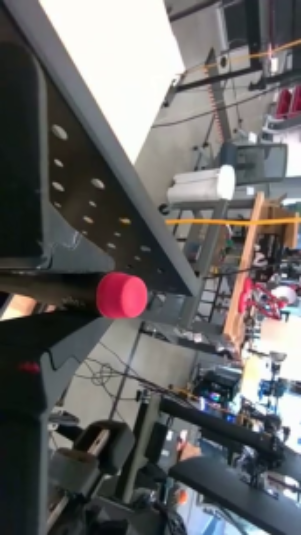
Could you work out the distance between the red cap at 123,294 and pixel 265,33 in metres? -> 2.404 meters
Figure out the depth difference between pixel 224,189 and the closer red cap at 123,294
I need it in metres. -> 2.649 meters
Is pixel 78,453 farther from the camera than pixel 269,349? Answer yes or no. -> No
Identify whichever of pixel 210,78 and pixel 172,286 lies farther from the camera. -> Pixel 210,78
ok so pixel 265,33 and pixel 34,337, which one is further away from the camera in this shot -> Pixel 265,33
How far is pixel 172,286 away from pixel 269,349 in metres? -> 1.836 meters
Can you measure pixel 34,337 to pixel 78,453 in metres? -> 0.225 meters
